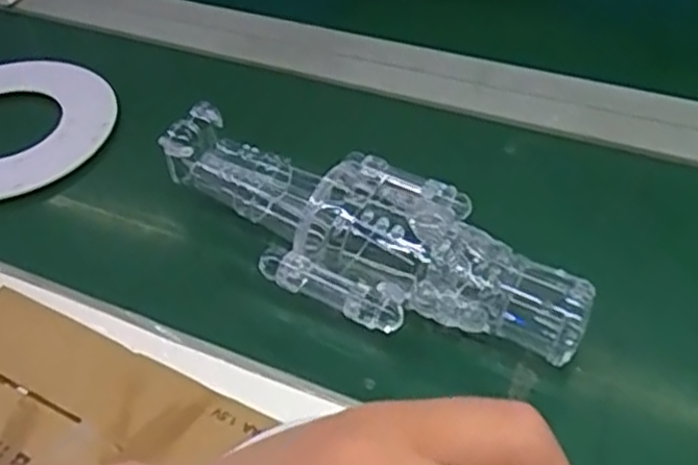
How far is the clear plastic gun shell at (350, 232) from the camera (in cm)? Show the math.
Edge pixels: (162, 150), (591, 315)
True size ≈ 30.7 cm
Apparent size = √((591 − 162)² + (315 − 150)²) = 460 px
Focal length ≈ 750 px
Distance = focal length × true size ÷ apparent size = 750 × 30.7 ÷ 460 = 50.1 cm
